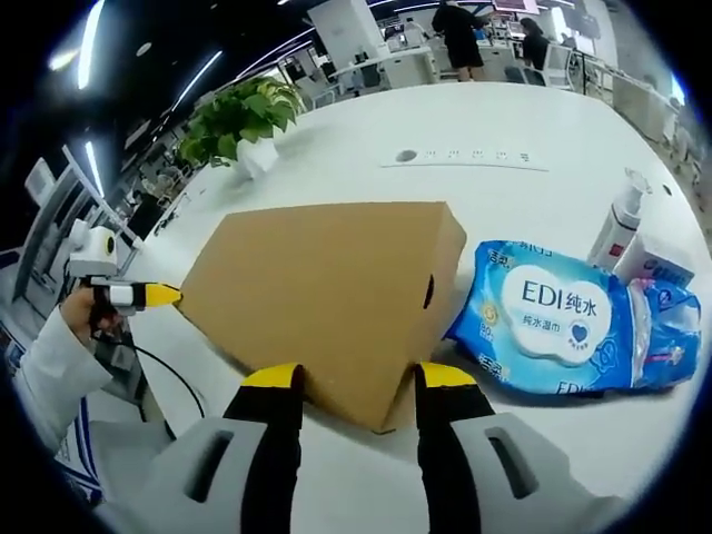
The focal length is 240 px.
Of the spot at (512, 206) and the spot at (426, 71), the one farther from the camera is the spot at (426, 71).
Of the spot at (363, 70) and the spot at (402, 364), the one farther from the camera is the spot at (363, 70).
Of the spot at (334, 152) and the spot at (438, 376), the one farther from the camera is the spot at (334, 152).
The depth of the spot at (224, 199) is 63.8 cm.
distance from the spot at (426, 71) to the spot at (224, 199) is roughly 300.4 cm
The distance from the spot at (402, 364) to the spot at (512, 206) is 25.0 cm.
